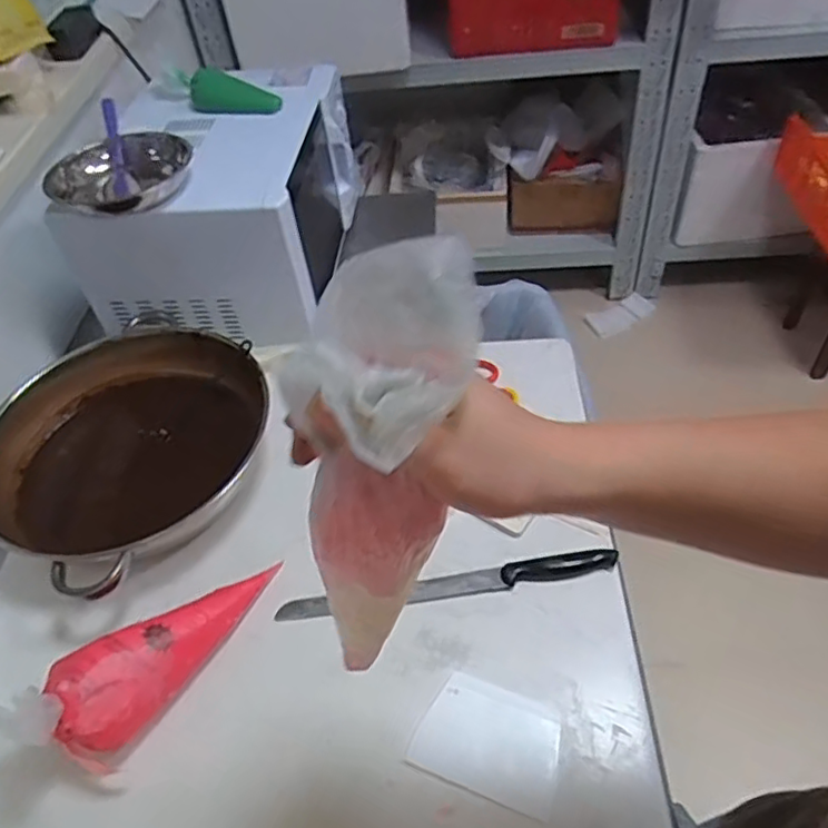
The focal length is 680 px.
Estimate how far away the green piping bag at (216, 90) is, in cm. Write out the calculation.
Endpoints: (155, 90), (277, 94)
Real size ~ 19.0 cm
Apparent size = sqrt((277 - 155)**2 + (94 - 90)**2) = 122 px
Depth = focal length * real size / apparent size = 680 * 19.0 / 122 = 105.9 cm
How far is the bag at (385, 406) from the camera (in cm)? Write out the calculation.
Endpoints: (429, 238), (346, 670)
Real size ~ 23.6 cm
Apparent size = sqrt((429 - 346)**2 + (670 - 238)**2) = 440 px
Depth = focal length * real size / apparent size = 680 * 23.6 / 440 = 36.5 cm
